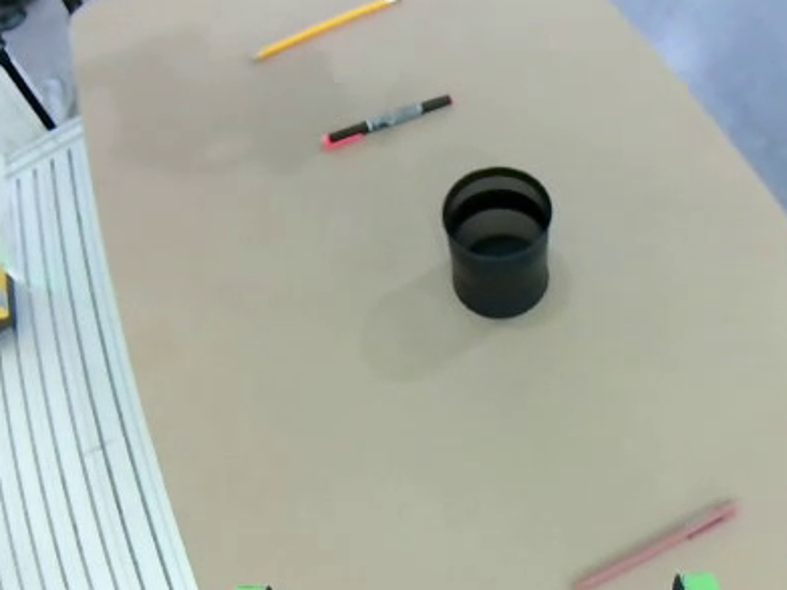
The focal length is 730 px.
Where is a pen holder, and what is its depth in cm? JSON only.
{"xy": [496, 216], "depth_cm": 59.5}
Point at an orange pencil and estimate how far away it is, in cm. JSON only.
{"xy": [719, 512], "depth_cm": 52.8}
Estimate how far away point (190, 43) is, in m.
0.76
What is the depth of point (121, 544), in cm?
69.9
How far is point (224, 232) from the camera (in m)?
0.66
